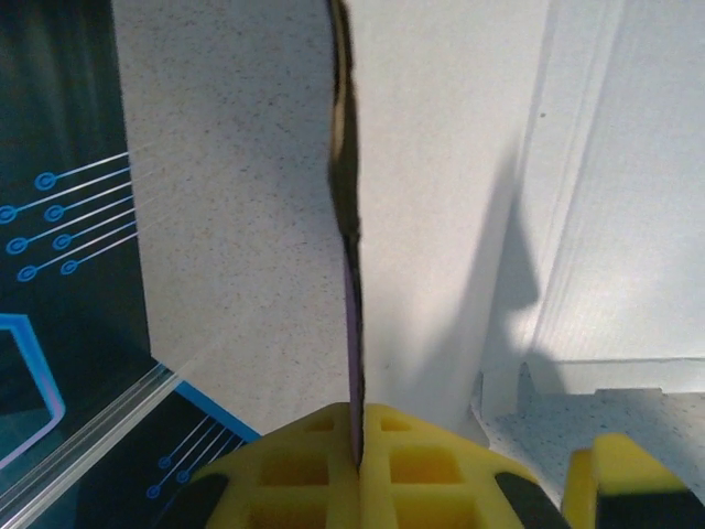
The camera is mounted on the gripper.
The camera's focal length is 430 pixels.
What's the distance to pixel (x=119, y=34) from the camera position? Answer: 36.8 centimeters
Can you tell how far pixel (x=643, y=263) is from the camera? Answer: 22.8 centimeters
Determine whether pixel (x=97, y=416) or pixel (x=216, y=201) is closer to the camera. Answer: Pixel (x=216, y=201)
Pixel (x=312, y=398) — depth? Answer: 52.2 centimeters
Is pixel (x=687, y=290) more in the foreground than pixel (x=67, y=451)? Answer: Yes
